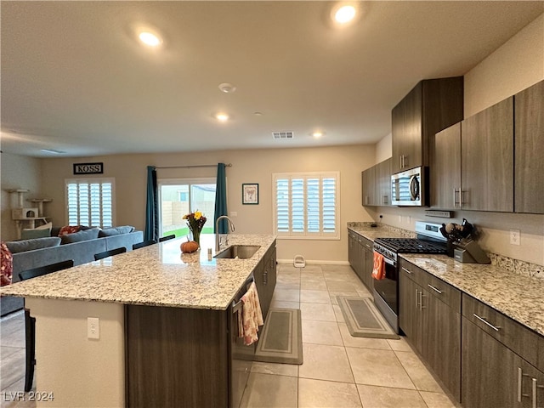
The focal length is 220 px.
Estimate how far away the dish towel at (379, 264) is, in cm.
267.2
